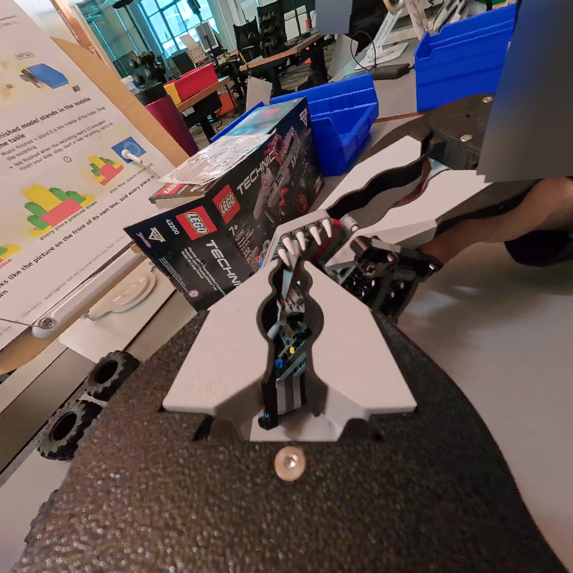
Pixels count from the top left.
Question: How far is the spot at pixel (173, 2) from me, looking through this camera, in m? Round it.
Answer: 5.07 metres from the camera.

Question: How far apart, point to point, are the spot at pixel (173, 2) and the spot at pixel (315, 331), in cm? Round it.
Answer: Around 777 centimetres.

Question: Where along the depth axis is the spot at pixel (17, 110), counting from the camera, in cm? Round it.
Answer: Approximately 27 centimetres.

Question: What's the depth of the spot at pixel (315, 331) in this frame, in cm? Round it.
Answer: Roughly 10 centimetres from the viewpoint.

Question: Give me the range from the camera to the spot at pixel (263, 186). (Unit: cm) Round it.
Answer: 32 centimetres, roughly.

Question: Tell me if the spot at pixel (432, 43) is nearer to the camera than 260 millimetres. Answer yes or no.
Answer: no

